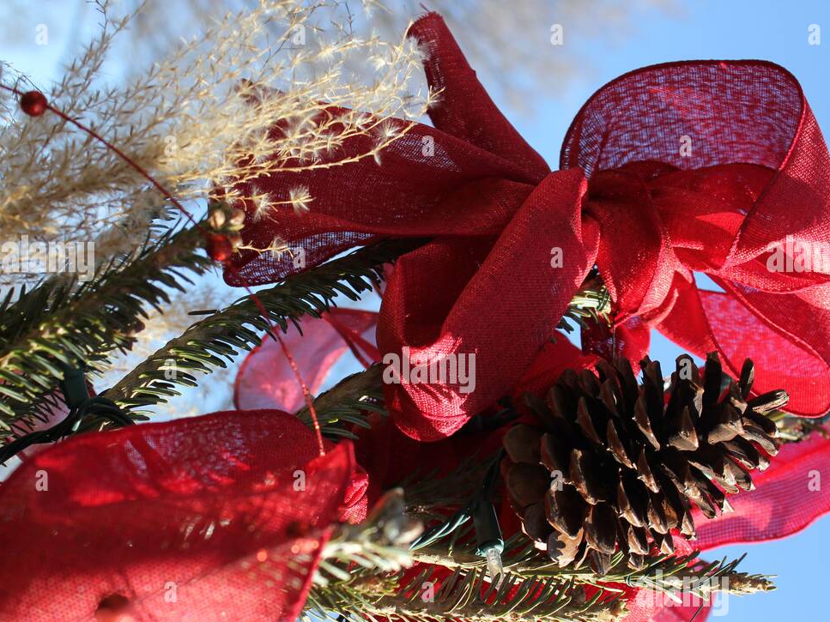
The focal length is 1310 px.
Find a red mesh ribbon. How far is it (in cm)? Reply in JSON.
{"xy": [578, 215], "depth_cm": 35.5}
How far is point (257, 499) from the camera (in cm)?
28.0
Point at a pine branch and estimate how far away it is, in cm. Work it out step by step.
Location: (249, 326)
Edges: (112, 400), (416, 244)
Span in pixels = √((416 - 112)² + (400 - 244)²) = 342 px
True span ≈ 9.0 cm
Distance = focal length × true span / span in pixels = 1310 × 9.0 / 342 = 34.5 cm
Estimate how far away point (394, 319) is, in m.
0.336
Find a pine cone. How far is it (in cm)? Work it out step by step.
Location: (634, 457)
Edges: (511, 502), (786, 400)
Span in pixels = √((786 - 511)² + (502 - 400)²) = 293 px
True span ≈ 7.5 cm
Distance = focal length × true span / span in pixels = 1310 × 7.5 / 293 = 33.5 cm
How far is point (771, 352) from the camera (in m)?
0.411
